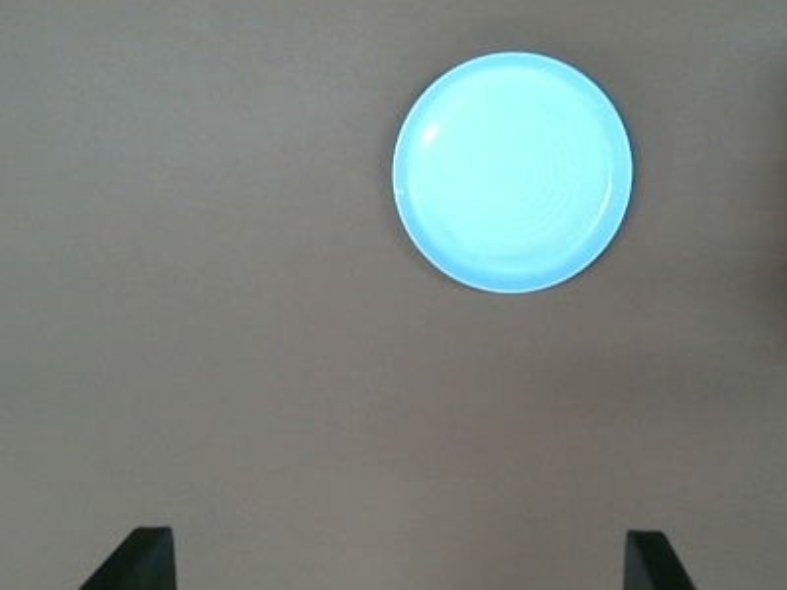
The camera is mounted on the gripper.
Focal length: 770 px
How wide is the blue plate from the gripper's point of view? Roughly 7.2 inches.
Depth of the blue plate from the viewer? Roughly 23.8 inches.
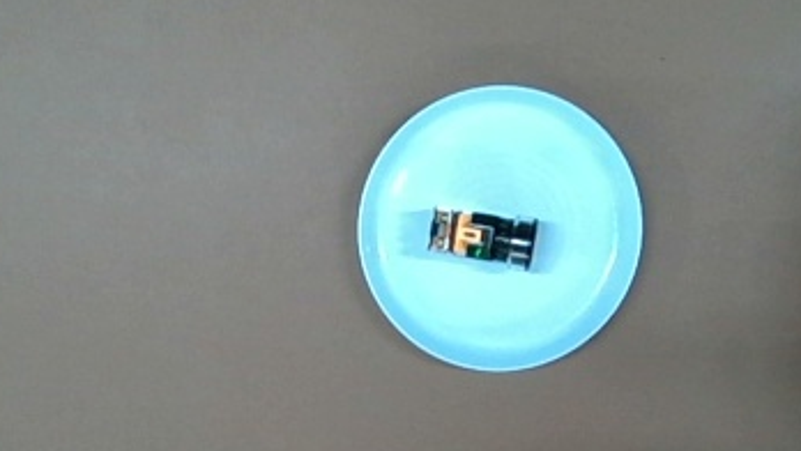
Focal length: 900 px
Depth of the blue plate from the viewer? Roughly 23.2 inches.
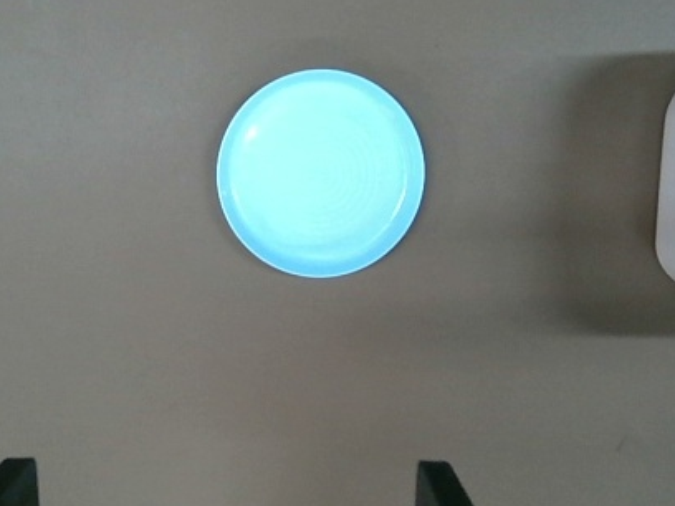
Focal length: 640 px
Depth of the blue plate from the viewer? Roughly 23.0 inches.
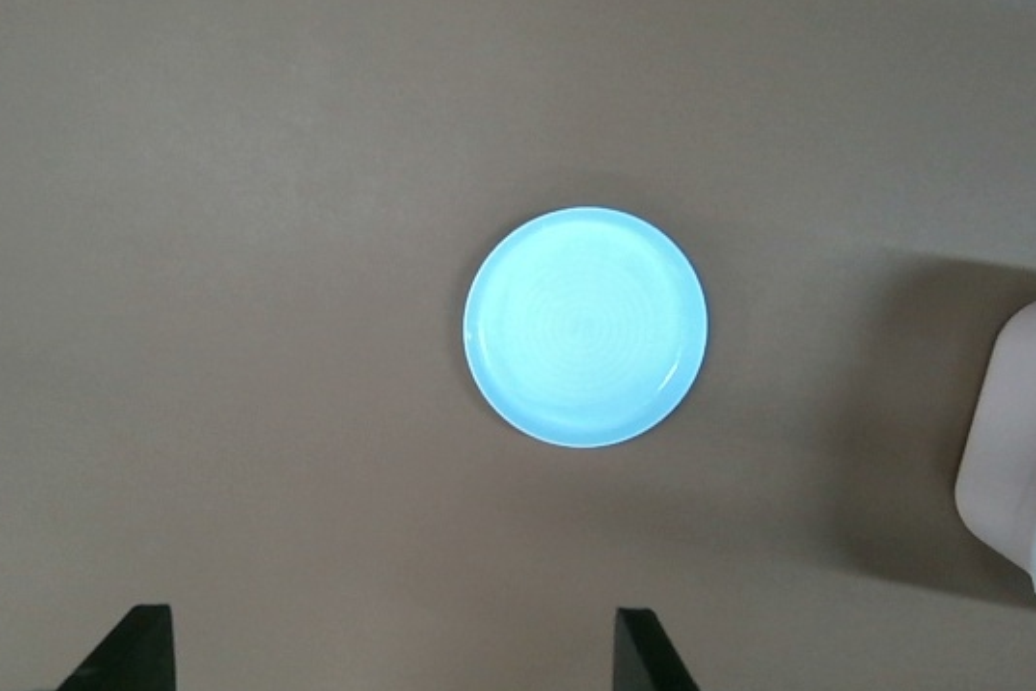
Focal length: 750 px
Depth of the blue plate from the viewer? Roughly 23.1 inches.
